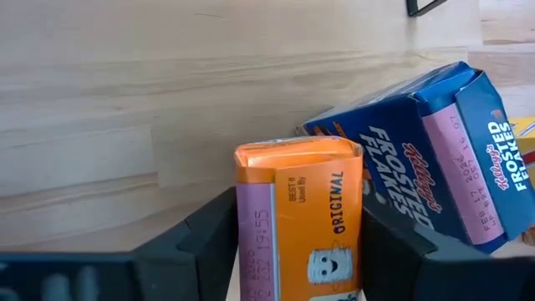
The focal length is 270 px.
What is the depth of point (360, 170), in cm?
8.3
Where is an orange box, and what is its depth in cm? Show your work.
Location: (299, 172)
Edges: (238, 218), (360, 218)
Size in the image = 360 − 238 = 122 px
Real size ≈ 3.7 cm
Distance from the camera = focal length × real size / size in the image = 270 × 3.7 / 122 = 8.2 cm
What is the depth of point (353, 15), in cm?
22.8
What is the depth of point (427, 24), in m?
0.250
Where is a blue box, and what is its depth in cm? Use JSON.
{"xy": [430, 126], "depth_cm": 10.0}
